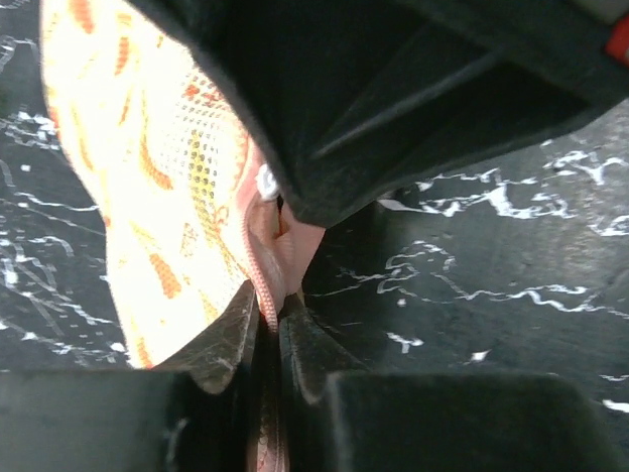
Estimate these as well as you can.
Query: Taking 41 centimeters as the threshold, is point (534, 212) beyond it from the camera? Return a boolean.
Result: false
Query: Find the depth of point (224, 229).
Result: roughly 12.7 centimeters
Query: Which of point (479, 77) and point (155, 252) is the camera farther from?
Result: point (155, 252)
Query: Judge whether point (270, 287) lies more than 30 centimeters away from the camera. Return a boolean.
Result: false
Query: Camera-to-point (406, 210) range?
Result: roughly 21.9 centimeters
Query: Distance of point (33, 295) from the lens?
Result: roughly 29.8 centimeters
